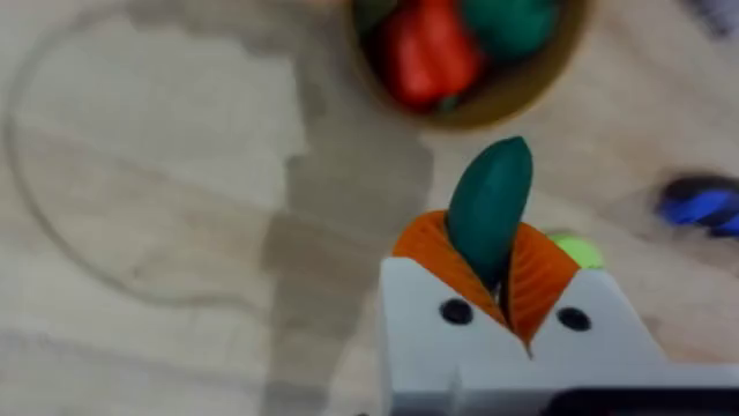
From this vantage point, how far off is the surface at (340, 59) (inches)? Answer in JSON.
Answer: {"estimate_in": 11.8}
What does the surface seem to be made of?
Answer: Light wood or wood-look laminate
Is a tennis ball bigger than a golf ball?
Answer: Yes, a tennis ball is bigger than a golf ball.
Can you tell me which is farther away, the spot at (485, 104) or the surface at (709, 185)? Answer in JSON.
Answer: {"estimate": "surface at (709, 185)"}
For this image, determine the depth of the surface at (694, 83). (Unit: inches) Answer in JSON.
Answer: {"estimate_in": 14.8}
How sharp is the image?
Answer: Quite blurry, especially the background
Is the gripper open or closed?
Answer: The gripper is closed around a dark green object.
